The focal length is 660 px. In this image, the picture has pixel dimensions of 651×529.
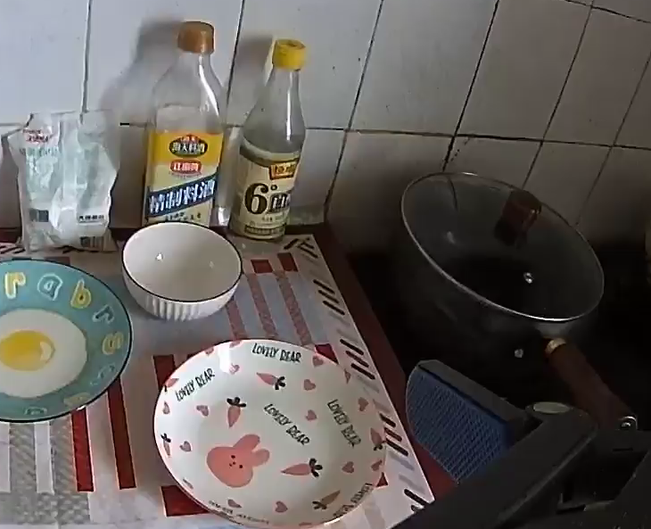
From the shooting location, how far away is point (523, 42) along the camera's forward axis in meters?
0.762

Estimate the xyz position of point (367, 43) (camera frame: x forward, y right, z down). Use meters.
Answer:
(0.694, 0.052, -0.238)

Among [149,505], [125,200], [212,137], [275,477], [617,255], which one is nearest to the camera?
[149,505]

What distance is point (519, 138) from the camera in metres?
0.867

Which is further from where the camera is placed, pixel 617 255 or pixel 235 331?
pixel 617 255

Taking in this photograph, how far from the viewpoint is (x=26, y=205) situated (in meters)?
0.634

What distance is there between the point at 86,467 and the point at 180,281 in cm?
22.7

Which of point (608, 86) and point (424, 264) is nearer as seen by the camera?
point (424, 264)

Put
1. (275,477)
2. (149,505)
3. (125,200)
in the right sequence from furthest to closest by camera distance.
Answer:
(125,200) → (275,477) → (149,505)

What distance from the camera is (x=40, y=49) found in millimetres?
571

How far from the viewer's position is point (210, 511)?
47.1cm

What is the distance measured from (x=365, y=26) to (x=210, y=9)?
0.563 ft

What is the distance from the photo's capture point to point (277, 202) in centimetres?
70.5

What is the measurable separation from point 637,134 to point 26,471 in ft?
3.111

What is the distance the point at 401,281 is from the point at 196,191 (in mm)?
234

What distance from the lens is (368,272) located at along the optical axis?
82.9 centimetres

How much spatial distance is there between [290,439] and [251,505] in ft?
0.254

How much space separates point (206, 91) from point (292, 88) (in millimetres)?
87

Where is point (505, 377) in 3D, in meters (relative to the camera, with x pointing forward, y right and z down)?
(0.682, 0.194, 0.120)

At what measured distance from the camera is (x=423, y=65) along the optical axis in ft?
2.417

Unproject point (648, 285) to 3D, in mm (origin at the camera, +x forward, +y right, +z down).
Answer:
(920, 495, 38)

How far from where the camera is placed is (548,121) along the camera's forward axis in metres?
0.865

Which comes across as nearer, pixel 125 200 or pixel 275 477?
pixel 275 477
